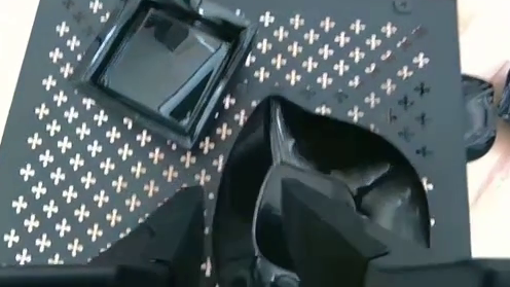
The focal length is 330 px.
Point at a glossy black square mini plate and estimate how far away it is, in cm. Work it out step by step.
Pixel: (168, 50)
Edge pixels: (105, 24), (224, 89)
Size in the image = √((224 − 105)² + (89 − 24)²) = 136 px
Actual size ≈ 6.3 cm
Distance from the camera = focal length × actual size ÷ size in the image = 330 × 6.3 ÷ 136 = 15.3 cm
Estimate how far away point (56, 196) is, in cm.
16.3
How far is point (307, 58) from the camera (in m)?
0.174
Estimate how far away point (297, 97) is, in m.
0.169
